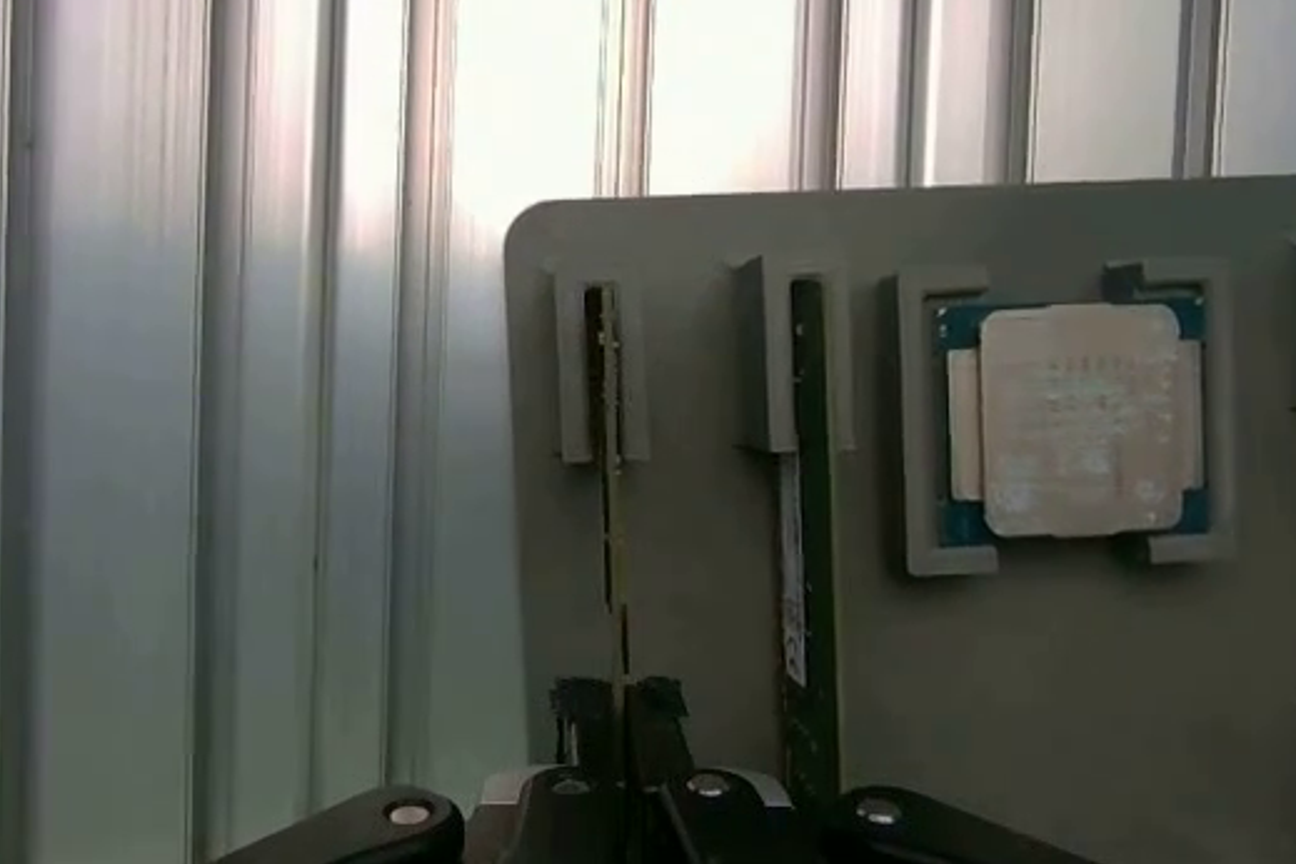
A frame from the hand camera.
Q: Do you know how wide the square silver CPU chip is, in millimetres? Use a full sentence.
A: The physical width of the square silver CPU chip comes out to 40 millimetres.
